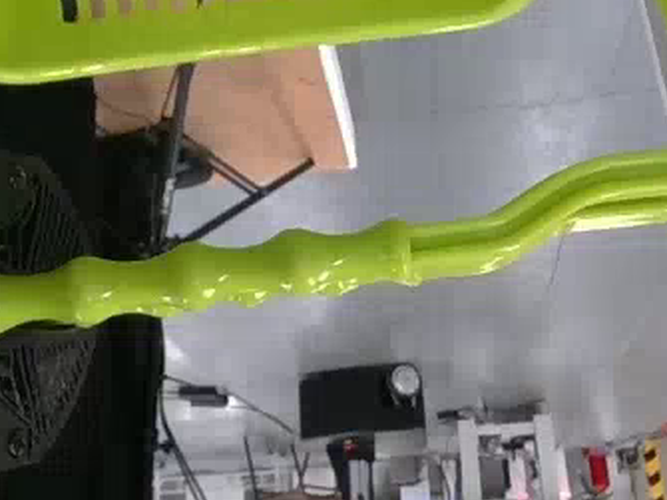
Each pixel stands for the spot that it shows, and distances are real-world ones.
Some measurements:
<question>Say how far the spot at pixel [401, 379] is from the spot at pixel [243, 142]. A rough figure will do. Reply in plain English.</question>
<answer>~2.1 m</answer>
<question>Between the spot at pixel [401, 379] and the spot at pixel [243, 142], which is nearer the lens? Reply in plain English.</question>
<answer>I'd say the spot at pixel [243, 142].</answer>
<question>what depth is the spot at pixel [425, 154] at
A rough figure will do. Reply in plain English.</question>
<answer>I'd say 1.9 m.</answer>
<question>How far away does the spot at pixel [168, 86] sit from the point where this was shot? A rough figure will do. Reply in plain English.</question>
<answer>About 1.3 m from the camera.</answer>
